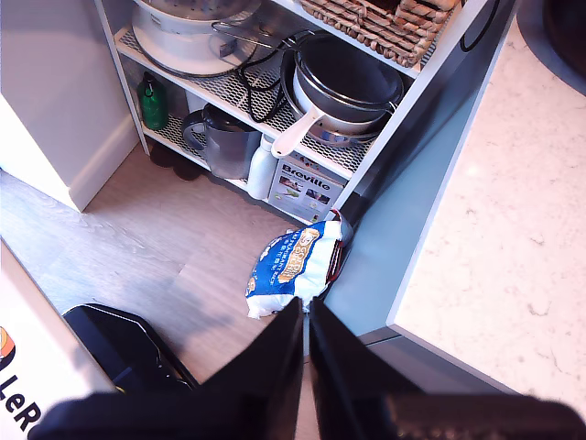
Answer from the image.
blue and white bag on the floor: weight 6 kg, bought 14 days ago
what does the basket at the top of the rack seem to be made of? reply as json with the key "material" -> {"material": "wicker"}
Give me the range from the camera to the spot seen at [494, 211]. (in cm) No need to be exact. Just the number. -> 40
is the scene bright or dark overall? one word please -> bright
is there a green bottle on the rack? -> yes, there's a small green bottle on the lower part of the rack.
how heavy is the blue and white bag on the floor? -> the blue and white bag weighs 6 kg.
